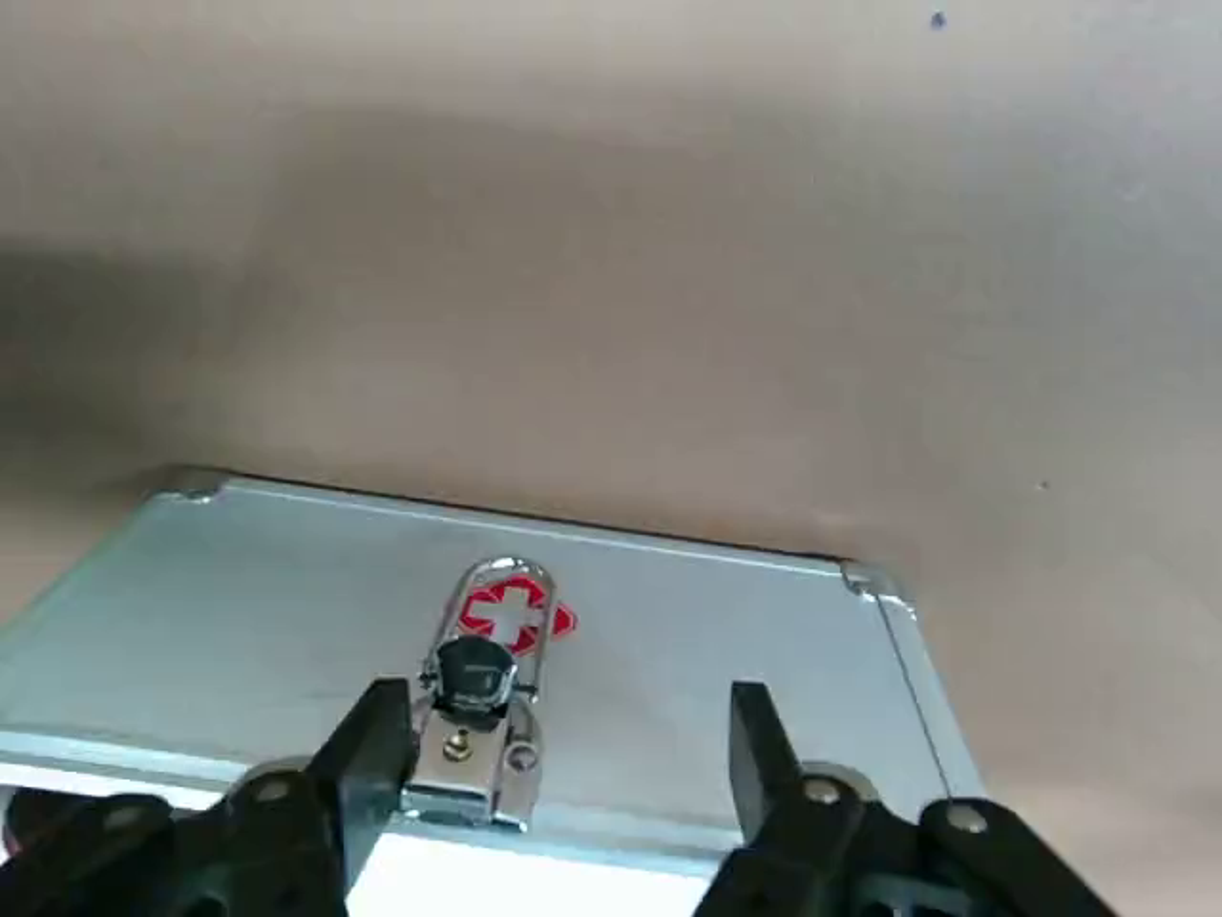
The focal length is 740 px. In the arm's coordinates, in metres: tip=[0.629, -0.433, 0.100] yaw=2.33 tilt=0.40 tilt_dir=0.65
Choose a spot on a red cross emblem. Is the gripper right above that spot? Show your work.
Red cross emblem: at (503, 610)
Spot straight below the gripper: (606, 473)
Gap right in the image ≈ -0.024 m
Gap up in the image ≈ -0.009 m
Image right, in the arm's axes = (cos(yaw), sin(yaw)) = (cos(2.33), sin(2.33)) = (-0.688, 0.725)
Image up, in the arm's axes = (-sin(yaw), cos(yaw)) = (-0.725, -0.688)
Move = gap right · image right + gap up · image up = -0.024 · (-0.688, 0.725) + (-0.009) · (-0.725, -0.688) = (0.023, -0.011) m
New position = tip + move = (0.629, -0.433) + (0.023, -0.011) = (0.652, -0.444) m
Length of the move = √(0.023² + (-0.011)²) = 0.025 m
Lined up (within 0.02 m)? 0.025 ≥ 0.02, so no
